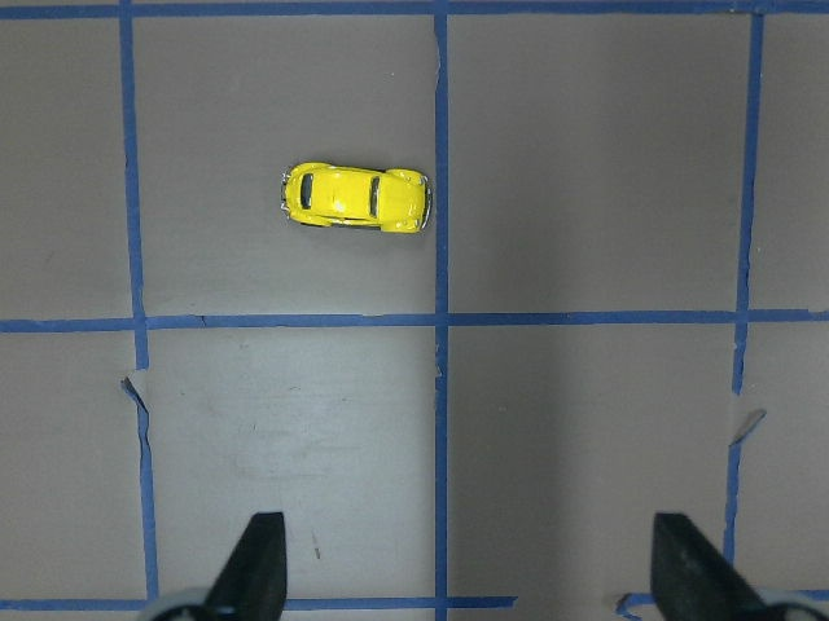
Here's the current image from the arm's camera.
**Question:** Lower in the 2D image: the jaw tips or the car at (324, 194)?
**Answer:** The jaw tips.

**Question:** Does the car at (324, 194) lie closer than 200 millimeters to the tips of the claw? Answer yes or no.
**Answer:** No.

